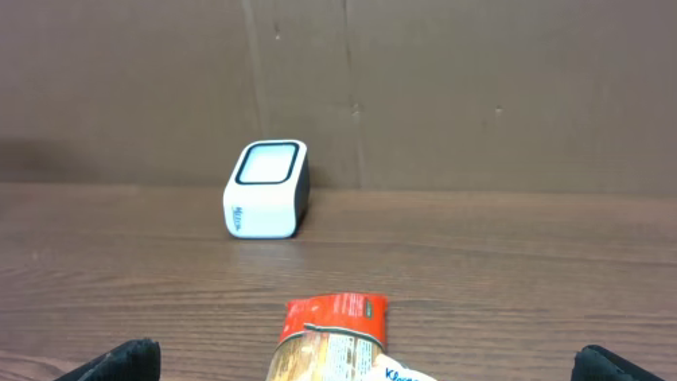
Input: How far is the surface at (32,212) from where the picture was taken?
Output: 70.2 centimeters
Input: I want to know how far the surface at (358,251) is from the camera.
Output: 49.5 centimeters
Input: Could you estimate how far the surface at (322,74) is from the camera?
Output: 61.3 centimeters
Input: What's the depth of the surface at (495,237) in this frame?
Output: 49.2 centimeters
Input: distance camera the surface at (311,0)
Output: 57.8 centimeters
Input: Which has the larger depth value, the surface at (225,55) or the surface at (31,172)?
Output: the surface at (31,172)
